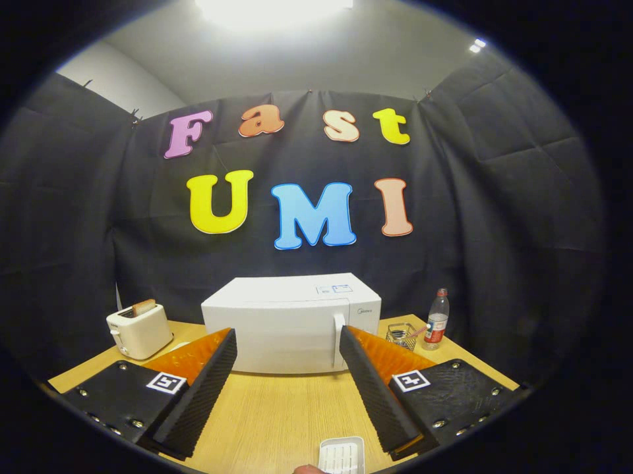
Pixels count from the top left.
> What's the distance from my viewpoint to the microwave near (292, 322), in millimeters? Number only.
407
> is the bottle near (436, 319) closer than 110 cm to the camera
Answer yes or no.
Yes
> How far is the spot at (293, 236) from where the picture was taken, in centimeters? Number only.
87.9
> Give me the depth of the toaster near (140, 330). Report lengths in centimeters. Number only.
39.7
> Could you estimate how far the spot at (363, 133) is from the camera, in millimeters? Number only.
949
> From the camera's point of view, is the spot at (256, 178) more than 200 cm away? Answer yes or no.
No
